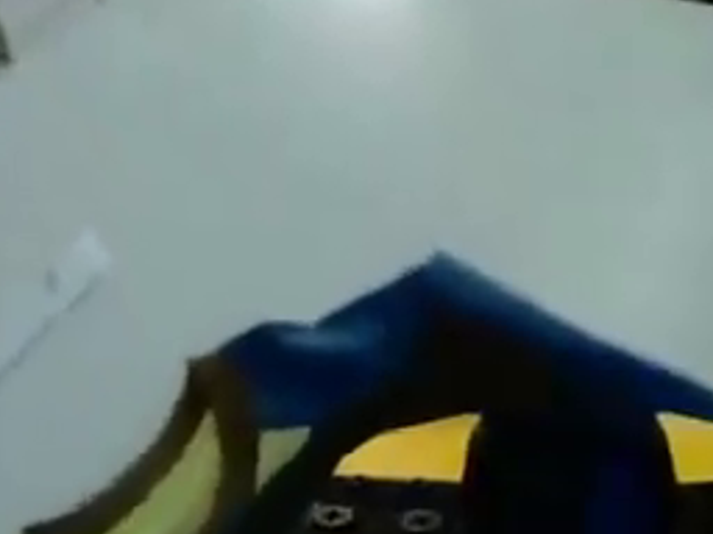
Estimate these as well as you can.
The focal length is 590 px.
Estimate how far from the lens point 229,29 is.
roughly 21.8 in
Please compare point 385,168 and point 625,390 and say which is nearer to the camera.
point 625,390
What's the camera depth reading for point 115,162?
roughly 16.6 in
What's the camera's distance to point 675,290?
roughly 8.6 in
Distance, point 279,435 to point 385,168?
roughly 6.6 in
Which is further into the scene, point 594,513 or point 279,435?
point 279,435
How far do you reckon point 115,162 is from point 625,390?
roughly 15.0 in
